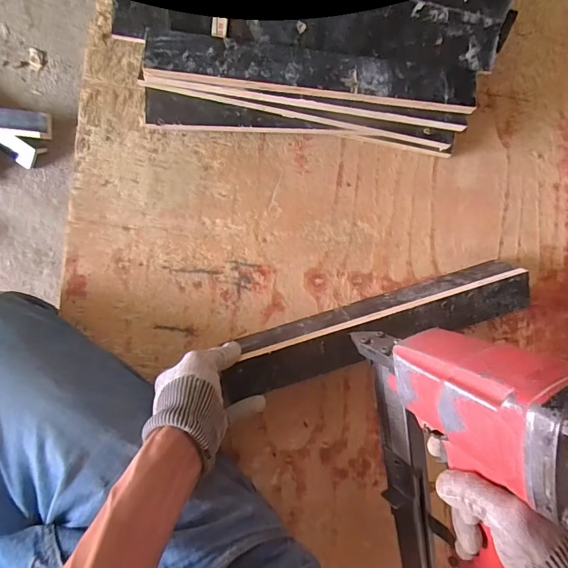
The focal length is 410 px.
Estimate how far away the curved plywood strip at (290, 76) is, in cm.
46.1
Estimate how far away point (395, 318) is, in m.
0.463
